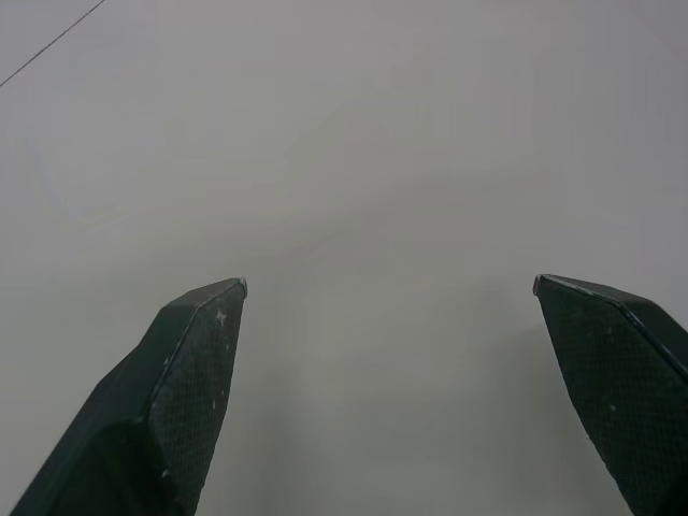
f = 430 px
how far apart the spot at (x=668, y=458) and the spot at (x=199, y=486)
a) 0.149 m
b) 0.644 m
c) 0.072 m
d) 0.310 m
c)
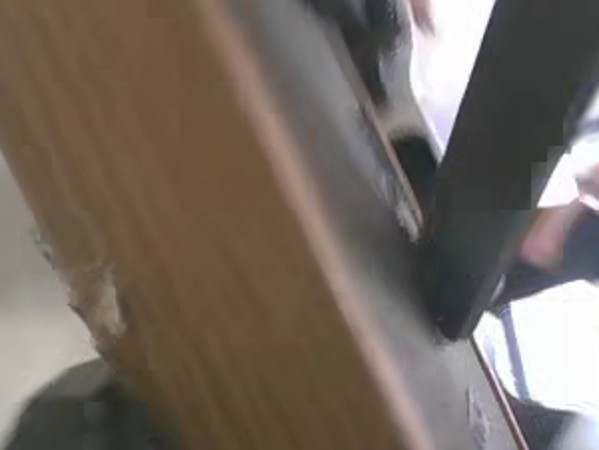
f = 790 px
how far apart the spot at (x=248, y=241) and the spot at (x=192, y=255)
0.005 m
